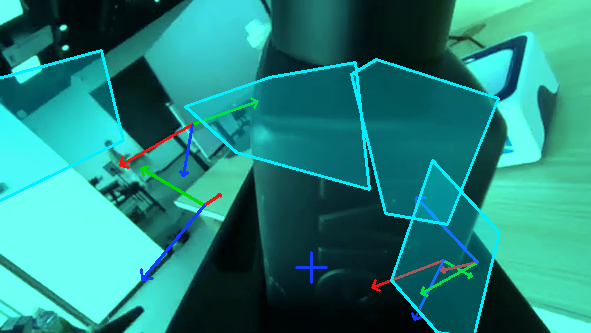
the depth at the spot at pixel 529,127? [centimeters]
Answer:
27.1
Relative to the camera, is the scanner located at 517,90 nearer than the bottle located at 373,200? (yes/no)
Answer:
no
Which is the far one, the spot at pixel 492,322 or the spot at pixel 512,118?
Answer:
spot at pixel 512,118
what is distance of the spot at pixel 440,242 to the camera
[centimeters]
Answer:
6.0
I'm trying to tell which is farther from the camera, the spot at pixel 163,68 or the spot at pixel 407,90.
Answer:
spot at pixel 163,68
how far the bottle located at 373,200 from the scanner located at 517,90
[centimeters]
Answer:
27.7
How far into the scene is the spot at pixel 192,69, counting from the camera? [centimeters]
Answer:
109.4
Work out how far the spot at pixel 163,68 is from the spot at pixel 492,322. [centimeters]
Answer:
124.8
